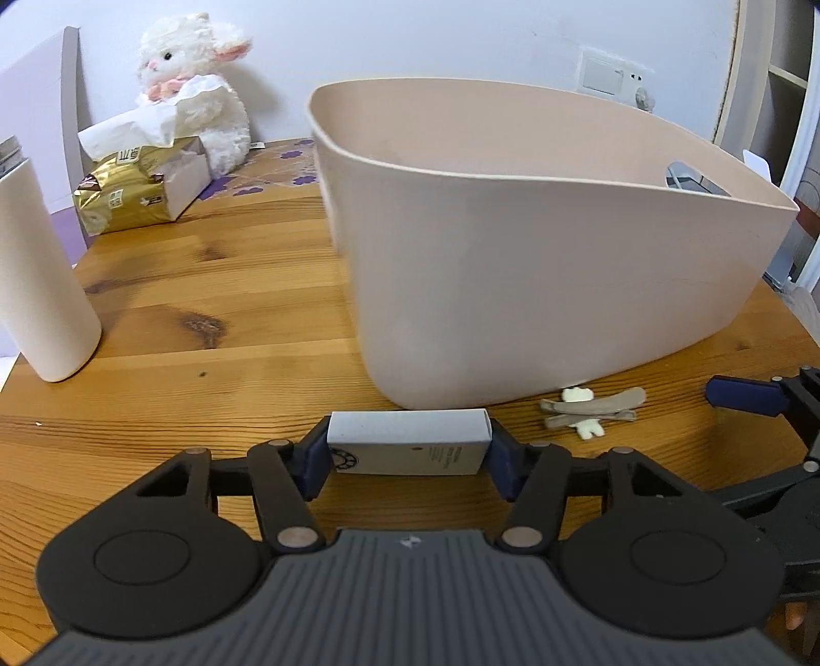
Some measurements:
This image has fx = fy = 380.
[INFO] which farther the beige bin at [538, 287] vs the wooden table at [205, 369]: wooden table
[INFO] the small white box at [408, 443] length estimate (mm): 55
[INFO] the tissue pack at [139, 190] z-depth (mm): 281
[INFO] direct distance the small white box at [408, 443]–the beige bin at [538, 287] (mm): 66
